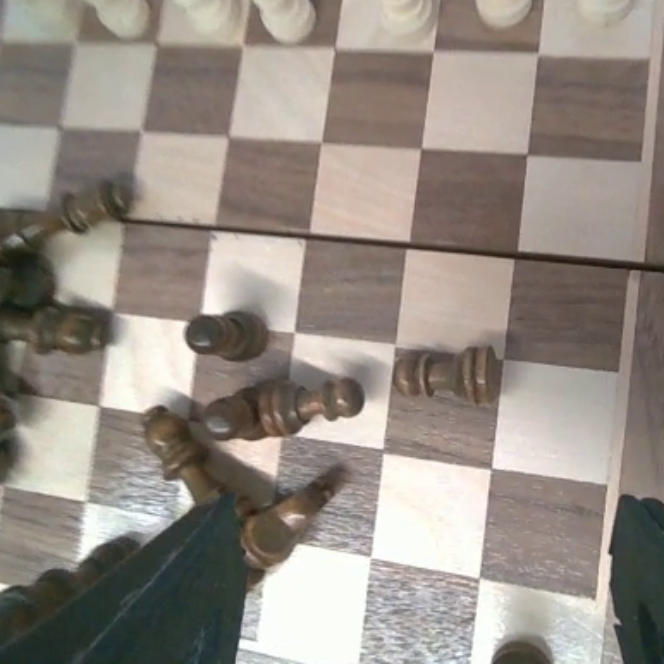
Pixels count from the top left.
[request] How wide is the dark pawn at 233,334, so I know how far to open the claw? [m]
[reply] 0.013 metres
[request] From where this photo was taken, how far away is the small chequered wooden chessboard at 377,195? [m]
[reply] 0.197 metres
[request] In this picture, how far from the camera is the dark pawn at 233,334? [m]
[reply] 0.183 metres
